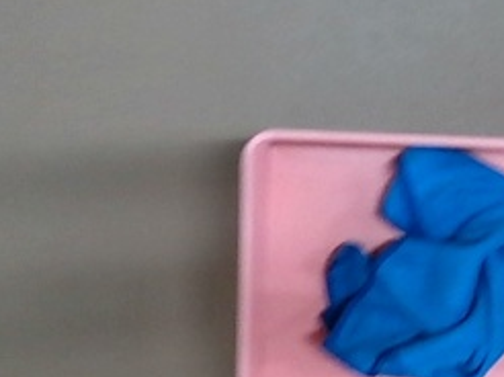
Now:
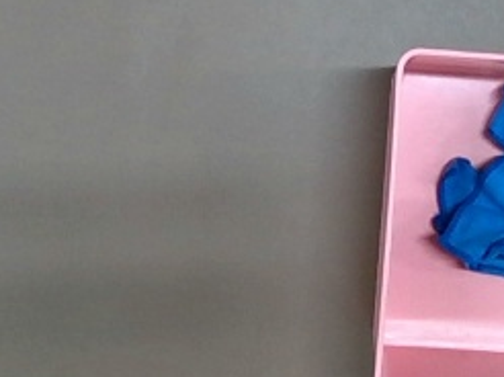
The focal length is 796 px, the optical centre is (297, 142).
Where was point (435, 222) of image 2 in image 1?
[324, 316]
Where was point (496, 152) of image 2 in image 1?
[392, 235]
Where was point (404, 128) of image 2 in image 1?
[282, 209]
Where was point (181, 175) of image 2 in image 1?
[20, 272]
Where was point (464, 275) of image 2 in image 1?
out of view
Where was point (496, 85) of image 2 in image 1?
[389, 156]
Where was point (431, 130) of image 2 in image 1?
[314, 210]
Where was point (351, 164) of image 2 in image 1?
[221, 254]
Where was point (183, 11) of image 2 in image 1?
[13, 78]
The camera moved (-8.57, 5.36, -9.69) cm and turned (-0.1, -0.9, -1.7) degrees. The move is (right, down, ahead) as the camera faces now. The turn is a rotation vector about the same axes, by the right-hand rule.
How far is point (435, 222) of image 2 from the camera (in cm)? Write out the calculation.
Match in image 1: (324, 316)
Lens distortion: small
Without the rotation = (324, 316) rotated by (0.1, 0.9, 1.7) degrees = (331, 316)
Disparity in x = 331 − 435 = -104 px
Pixels from centre = 331 − 297 = 34 px
Depth = (focal length × move right − pixels from centre × move ahead) / disparity = (796 × (-8.57) − 34 × (-9.69)) / (-104) = (-6821.72 − (-329.46)) / (-104) = -6492.26 / (-104) = 62.4 cm
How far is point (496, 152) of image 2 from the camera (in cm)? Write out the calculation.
Match in image 1: (392, 235)
Lens distortion: small
Without the rotation = (392, 235) rotated by (0.1, 0.9, 1.7) degrees = (402, 237)
Disparity in x = 402 − 496 = -94 px
Pixels from centre = 402 − 297 = 105 px
Depth = (focal length × move right − pixels from centre × move ahead) / disparity = (796 × (-8.57) − 105 × (-9.69)) / (-94) = (-6821.72 − (-1017.45)) / (-94) = -5804.27 / (-94) = 61.7 cm
